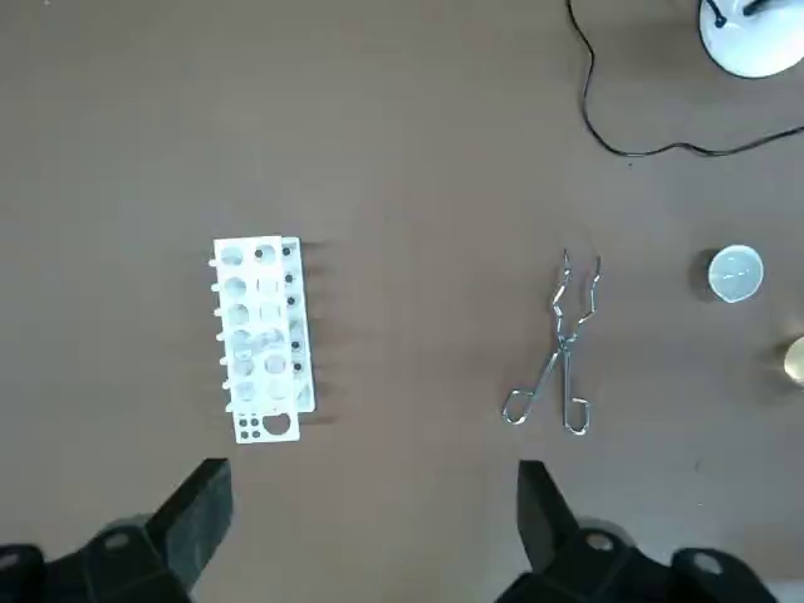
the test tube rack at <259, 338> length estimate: 21.9cm
